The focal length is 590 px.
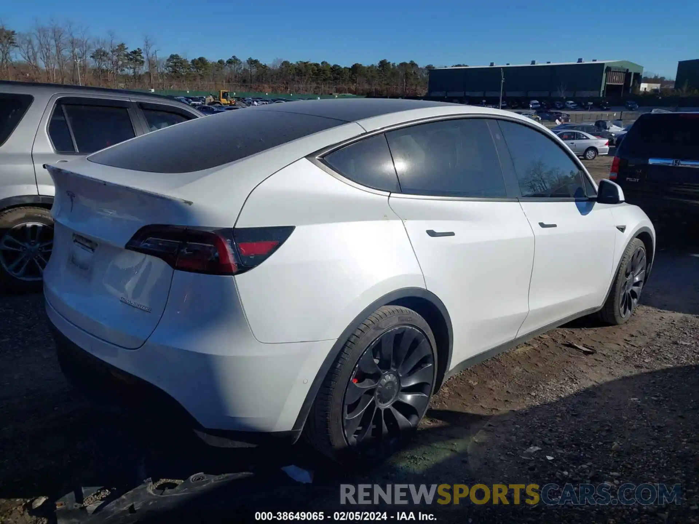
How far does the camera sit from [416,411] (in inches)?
118

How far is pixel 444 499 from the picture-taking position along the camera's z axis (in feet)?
8.82

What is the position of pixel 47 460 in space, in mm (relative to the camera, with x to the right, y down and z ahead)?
(-1467, 967, 2846)

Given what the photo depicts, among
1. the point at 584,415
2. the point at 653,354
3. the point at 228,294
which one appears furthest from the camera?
the point at 653,354

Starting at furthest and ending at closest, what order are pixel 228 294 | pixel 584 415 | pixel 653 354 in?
1. pixel 653 354
2. pixel 584 415
3. pixel 228 294

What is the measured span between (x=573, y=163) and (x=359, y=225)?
2.40 meters

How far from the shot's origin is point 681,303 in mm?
5691

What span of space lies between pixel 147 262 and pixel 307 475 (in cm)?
128

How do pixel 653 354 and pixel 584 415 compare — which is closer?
pixel 584 415

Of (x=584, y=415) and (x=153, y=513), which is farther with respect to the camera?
(x=584, y=415)

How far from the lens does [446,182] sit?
3148 millimetres

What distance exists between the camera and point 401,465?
2916 mm

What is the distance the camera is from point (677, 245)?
8.33 m

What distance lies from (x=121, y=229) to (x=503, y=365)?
2810 mm

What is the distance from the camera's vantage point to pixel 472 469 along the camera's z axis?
289 cm

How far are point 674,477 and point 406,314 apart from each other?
1.52 m

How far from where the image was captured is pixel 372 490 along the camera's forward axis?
8.93 ft

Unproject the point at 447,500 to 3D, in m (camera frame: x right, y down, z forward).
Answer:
(0.45, 1.09, 2.68)

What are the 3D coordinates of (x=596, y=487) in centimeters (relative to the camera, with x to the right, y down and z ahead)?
(116, 106, 275)

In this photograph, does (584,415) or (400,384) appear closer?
(400,384)

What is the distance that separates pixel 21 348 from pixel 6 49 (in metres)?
74.2

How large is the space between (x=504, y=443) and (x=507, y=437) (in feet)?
0.21

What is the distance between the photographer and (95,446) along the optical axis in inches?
117
